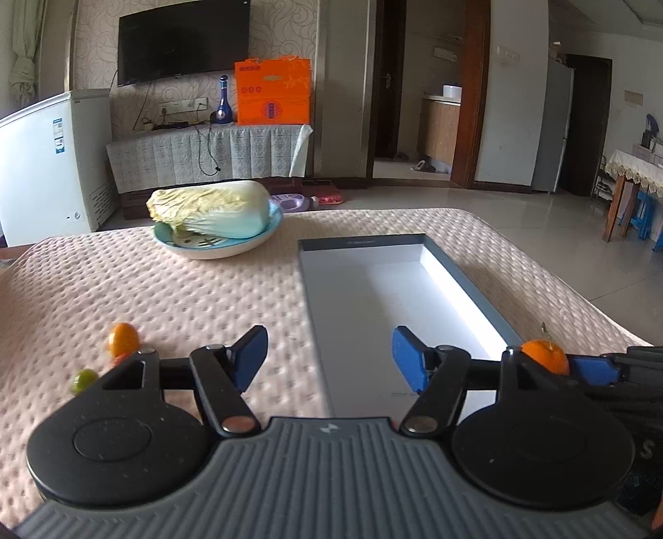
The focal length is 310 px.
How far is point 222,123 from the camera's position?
1686 millimetres

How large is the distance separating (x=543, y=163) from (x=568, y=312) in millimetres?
3121

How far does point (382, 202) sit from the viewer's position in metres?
2.080

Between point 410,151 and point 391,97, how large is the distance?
2.242 ft

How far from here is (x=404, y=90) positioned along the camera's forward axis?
3041 mm

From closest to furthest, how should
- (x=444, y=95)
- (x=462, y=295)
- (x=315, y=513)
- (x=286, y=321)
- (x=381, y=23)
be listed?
(x=315, y=513), (x=286, y=321), (x=462, y=295), (x=381, y=23), (x=444, y=95)

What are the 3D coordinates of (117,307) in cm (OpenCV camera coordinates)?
(-25.1, 5.6, 29.9)

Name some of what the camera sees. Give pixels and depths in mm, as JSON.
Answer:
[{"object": "cabbage", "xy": [211, 211], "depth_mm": 407}, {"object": "bowl", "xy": [215, 249], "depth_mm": 372}, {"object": "table", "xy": [165, 290], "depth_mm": 338}]

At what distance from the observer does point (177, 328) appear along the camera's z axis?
0.285 meters

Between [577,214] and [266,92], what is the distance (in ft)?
9.852

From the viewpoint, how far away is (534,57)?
1.901 m

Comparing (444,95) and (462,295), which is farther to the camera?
(444,95)

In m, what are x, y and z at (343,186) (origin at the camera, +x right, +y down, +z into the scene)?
(0.096, -0.534, 2.215)

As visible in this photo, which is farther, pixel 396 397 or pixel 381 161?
pixel 381 161

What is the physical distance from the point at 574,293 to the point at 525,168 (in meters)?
2.816

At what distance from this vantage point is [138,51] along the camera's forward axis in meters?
1.370

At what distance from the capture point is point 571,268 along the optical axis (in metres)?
1.450

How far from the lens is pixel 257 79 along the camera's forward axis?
1.404 metres
